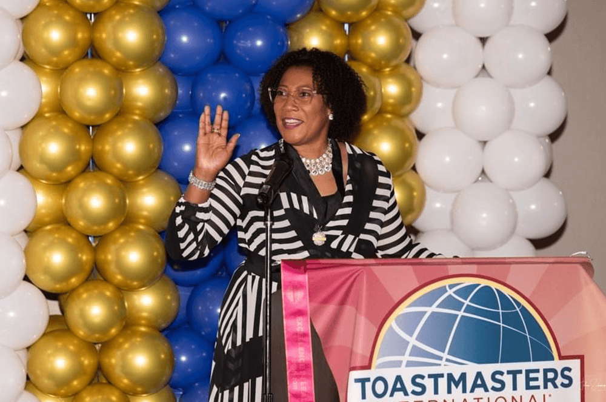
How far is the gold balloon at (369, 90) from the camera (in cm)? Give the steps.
Edge pixels: (353, 60), (367, 121)
Real size ≈ 27.8 cm
Size in the image = √((367 - 353)² + (121 - 60)²) = 63 px
Focal length ≈ 1760 px
Distance = focal length · real size / size in the image = 1760 · 27.8 / 63 = 776.6 cm
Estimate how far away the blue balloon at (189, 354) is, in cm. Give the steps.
Edge pixels: (184, 327), (184, 388)
Real size ≈ 26.5 cm
Size in the image = 388 - 327 = 61 px
Distance = focal length · real size / size in the image = 1760 · 26.5 / 61 = 764.6 cm
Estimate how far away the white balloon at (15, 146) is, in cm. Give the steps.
Edge pixels: (12, 129), (17, 169)
Real size ≈ 16.0 cm
Size in the image = √((17 - 12)² + (169 - 129)²) = 40 px
Distance = focal length · real size / size in the image = 1760 · 16.0 / 40 = 704.0 cm
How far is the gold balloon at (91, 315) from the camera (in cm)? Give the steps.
Edge pixels: (94, 280), (94, 342)
Real size ≈ 25.0 cm
Size in the image = 342 - 280 = 62 px
Distance = focal length · real size / size in the image = 1760 · 25.0 / 62 = 709.7 cm
